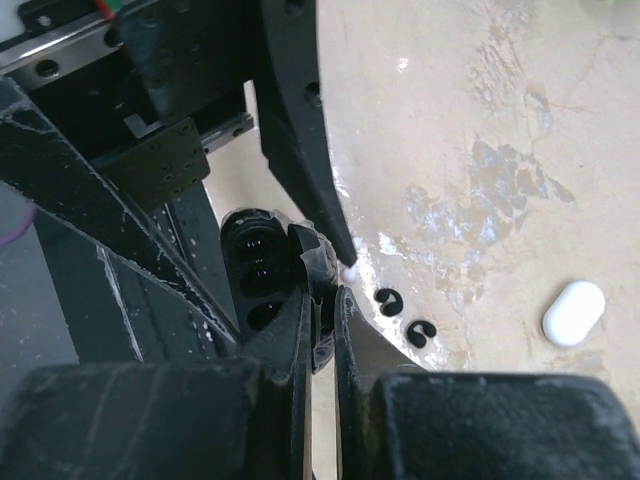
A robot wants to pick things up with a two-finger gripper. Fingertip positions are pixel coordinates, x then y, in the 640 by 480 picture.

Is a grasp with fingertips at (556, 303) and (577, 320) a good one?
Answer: No

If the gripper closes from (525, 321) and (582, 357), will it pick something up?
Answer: No

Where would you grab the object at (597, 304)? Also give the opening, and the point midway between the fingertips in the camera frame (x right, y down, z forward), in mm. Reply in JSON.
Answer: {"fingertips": [[538, 295], [595, 328]], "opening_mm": 66, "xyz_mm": [229, 63, 373]}

